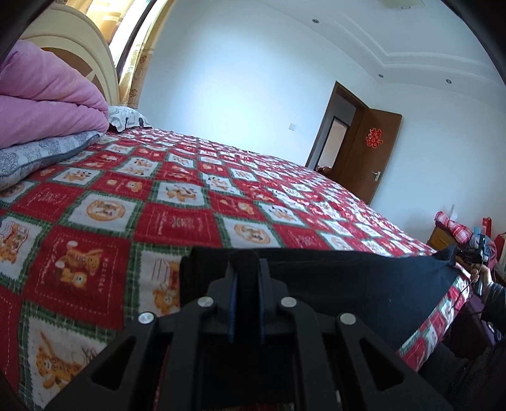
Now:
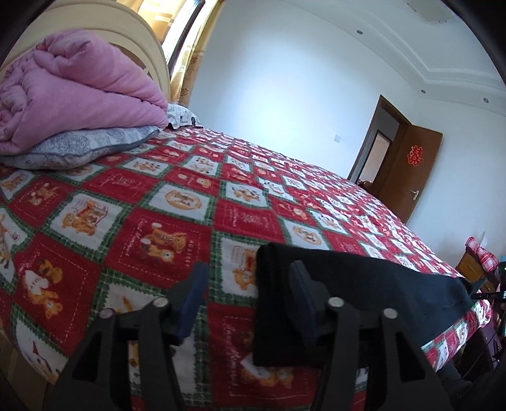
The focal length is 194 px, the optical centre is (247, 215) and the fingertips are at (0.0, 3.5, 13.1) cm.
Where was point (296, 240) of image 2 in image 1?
[237, 242]
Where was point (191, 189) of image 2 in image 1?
[117, 196]
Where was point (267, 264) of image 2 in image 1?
[185, 278]
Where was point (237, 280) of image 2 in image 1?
[158, 303]
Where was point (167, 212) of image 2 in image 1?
[84, 227]
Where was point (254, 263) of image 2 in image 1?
[178, 279]
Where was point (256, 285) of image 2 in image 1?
[179, 308]
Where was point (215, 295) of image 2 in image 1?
[131, 325]
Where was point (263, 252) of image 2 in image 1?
[183, 264]
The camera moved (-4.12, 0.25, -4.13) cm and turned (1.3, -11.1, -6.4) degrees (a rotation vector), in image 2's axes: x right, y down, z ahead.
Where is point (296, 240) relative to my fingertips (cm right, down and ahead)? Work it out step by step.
Same point in image 1: (237, 242)
Lens distortion: small
Corrected for the turn = (237, 242) rotated by (-1.3, 11.1, 6.4) degrees = (271, 248)
Shift in x = 271 - 296 = -25 px
Pixels from centre = 271 - 247 = 24 px
Depth = (focal length * move right - pixels from centre * move ahead) / shift = (194 * (-4.12) - 24 * (-4.13)) / (-25) = (-799.28 - (-99.12)) / (-25) = -700.16 / (-25) = 28.0 cm
Right of the camera: about 7.3 cm
Down from the camera: about 3.7 cm
From the fingertips = (right, down, depth) - fingertips = (7.3, 3.7, 28.0) - (0.0, 3.5, 13.1) = (7.3, 0.2, 14.9) cm
Between the fingers? no
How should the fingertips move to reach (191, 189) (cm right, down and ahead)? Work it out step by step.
Same point in image 1: (117, 196)
Lens distortion: too large to triangulate
Depth: about 29.8 cm
Right of the camera: about -8.9 cm
Down from the camera: about -4.2 cm
From the fingertips = (right, down, depth) - fingertips = (-8.9, -4.2, 29.8) - (0.0, 3.5, 13.1) = (-8.9, -7.7, 16.7) cm
Between the fingers? no
